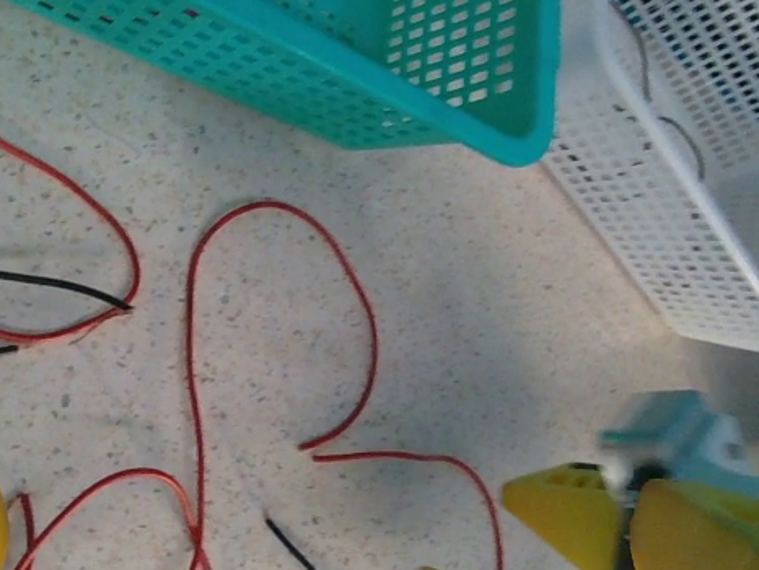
(1) Is the straight-line separation between the teal basket at (396, 26) and the gripper's fingertips more than 67 cm? (yes/no)
Solution: No
(2) is the teal basket at (396, 26) left or right of the white basket at (678, 197) in this picture?
Solution: left
(3) With the teal basket at (396, 26) as the fixed target, is the white basket at (678, 197) moved down or up in the image?
Solution: up
(4) Would the fingertips go beyond being level with the white basket at (678, 197) if the gripper moved 15 cm the way it points? (yes/no)
Solution: No
